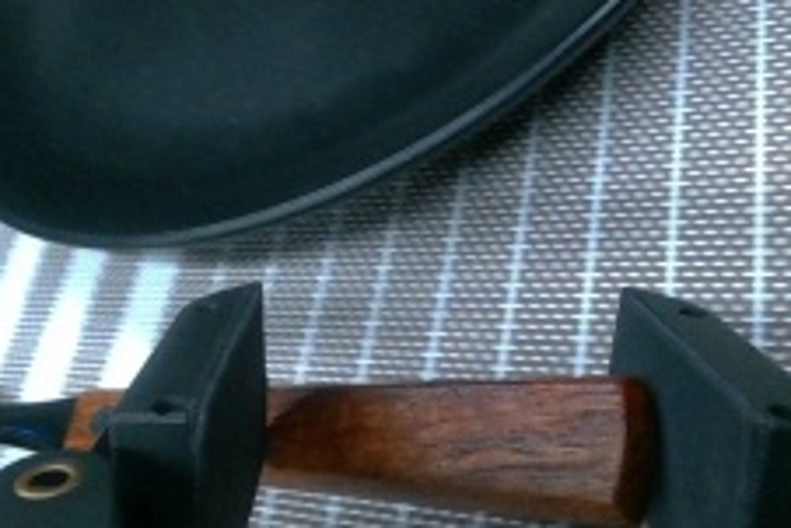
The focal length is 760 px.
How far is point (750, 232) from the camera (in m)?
0.119
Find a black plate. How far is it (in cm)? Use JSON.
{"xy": [211, 54], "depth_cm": 18.1}
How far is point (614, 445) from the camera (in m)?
0.085
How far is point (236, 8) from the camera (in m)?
0.185
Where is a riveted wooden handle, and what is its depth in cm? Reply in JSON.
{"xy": [530, 449], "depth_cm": 10.8}
